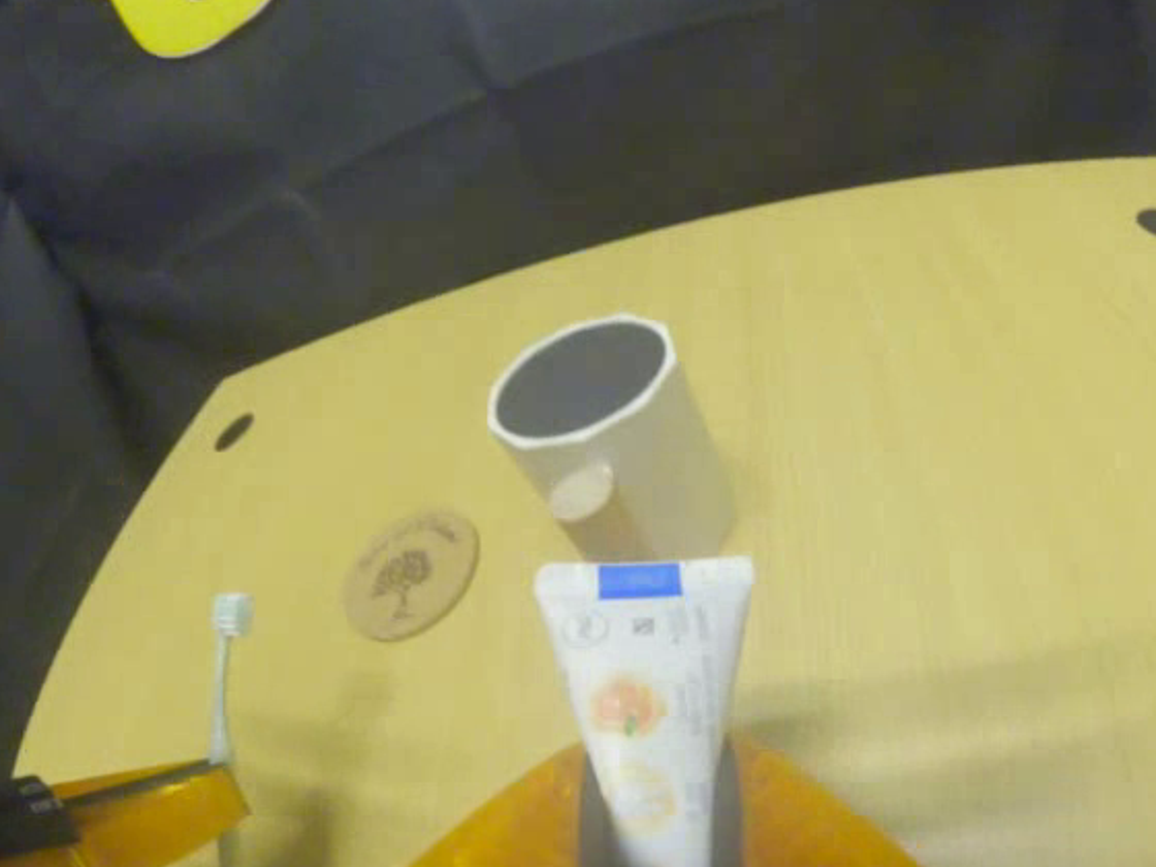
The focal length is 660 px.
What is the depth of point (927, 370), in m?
0.313
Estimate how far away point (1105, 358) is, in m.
0.275
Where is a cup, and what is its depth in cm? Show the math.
Location: (614, 438)
Edges: (532, 485), (701, 417)
Apparent span = √((701 - 532)² + (485 - 417)²) = 182 px
Physical span ≈ 6.7 cm
Distance = focal length × physical span / apparent span = 660 × 6.7 / 182 = 24.3 cm
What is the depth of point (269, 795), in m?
0.259
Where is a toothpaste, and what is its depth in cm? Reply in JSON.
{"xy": [647, 717], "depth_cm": 12.2}
